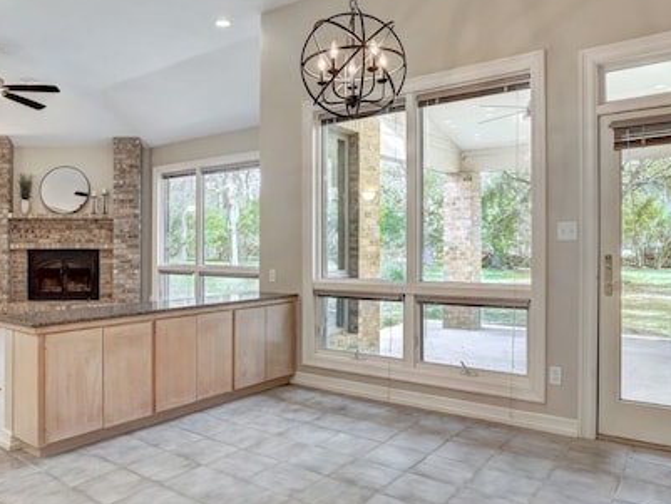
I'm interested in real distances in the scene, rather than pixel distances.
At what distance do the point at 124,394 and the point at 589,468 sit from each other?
2.89 metres

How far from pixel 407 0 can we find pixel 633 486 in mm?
3667

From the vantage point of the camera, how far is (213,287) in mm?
8053

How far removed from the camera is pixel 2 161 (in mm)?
8229

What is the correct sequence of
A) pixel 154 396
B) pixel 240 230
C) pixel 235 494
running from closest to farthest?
pixel 235 494 → pixel 154 396 → pixel 240 230

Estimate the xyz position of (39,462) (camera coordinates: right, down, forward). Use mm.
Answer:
(-1740, 1238, 2947)

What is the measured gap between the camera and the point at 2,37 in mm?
5241

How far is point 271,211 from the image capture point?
5077mm

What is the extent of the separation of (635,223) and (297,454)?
2.63 metres

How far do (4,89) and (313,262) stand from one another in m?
3.77

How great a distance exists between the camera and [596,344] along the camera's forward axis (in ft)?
12.0

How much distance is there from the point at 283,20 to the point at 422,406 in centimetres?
366

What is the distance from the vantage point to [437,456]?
3264mm

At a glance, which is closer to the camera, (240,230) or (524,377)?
(524,377)

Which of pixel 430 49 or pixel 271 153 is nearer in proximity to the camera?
pixel 430 49

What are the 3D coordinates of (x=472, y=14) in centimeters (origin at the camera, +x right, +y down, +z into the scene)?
(101, -177, 404)

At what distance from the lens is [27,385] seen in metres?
3.04

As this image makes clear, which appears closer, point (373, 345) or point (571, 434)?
point (571, 434)

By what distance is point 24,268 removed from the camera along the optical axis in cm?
842

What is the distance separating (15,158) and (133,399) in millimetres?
6966

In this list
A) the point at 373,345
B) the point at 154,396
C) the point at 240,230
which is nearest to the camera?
the point at 154,396

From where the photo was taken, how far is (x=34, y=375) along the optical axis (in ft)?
9.79

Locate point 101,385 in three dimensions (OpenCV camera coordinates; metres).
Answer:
(-1.52, 0.87, 3.29)
